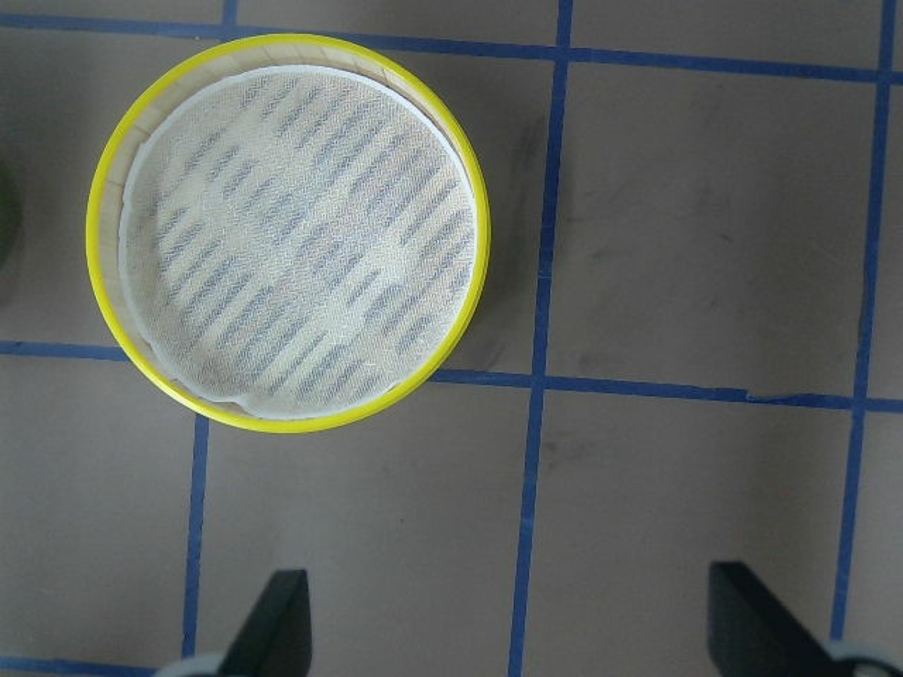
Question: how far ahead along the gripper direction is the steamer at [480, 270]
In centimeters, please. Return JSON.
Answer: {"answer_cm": 22.4}

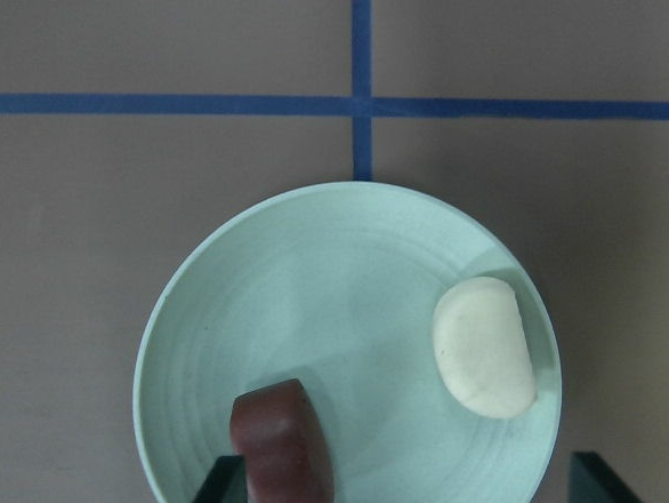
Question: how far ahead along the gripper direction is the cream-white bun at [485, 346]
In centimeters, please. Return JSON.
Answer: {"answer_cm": 7.8}

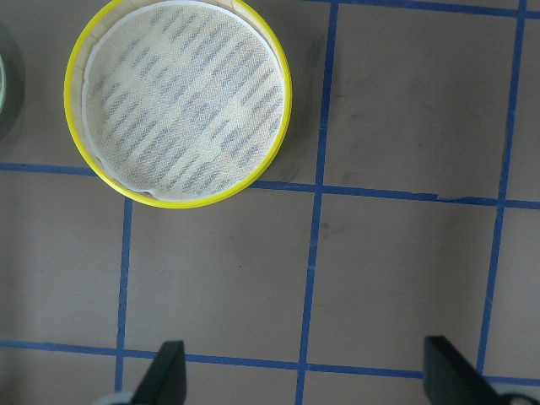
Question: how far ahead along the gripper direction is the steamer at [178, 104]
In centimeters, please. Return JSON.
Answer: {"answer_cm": 26.2}

